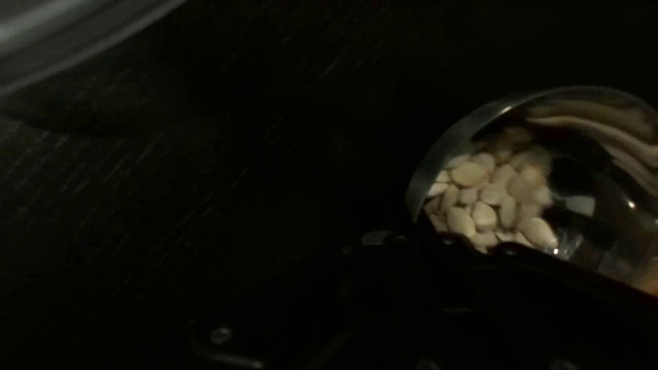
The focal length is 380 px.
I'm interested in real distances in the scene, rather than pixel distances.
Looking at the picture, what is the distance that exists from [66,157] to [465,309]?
15.1cm

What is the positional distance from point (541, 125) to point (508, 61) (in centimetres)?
4.1

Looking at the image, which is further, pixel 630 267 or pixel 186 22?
pixel 630 267

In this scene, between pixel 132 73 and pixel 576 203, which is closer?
pixel 132 73

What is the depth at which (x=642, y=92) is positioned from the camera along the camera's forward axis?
24.0 centimetres

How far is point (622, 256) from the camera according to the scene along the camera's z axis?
18.4 cm

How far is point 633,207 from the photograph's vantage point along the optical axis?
18.1cm

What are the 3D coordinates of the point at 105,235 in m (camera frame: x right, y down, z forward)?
(-0.095, 0.021, 0.159)

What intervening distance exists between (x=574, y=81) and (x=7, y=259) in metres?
0.29

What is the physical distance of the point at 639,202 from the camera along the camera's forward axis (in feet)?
0.59

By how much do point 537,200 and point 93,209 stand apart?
20.4 centimetres

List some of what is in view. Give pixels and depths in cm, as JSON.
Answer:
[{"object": "small silver bowl", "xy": [591, 118], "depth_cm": 17.1}]

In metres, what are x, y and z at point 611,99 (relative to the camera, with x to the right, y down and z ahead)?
(0.118, -0.036, 0.158)

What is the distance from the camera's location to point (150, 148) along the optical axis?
0.505ft

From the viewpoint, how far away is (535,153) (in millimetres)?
188

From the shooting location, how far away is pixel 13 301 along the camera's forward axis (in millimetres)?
155

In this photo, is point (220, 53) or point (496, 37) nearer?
point (220, 53)

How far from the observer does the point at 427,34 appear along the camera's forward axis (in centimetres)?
17.8
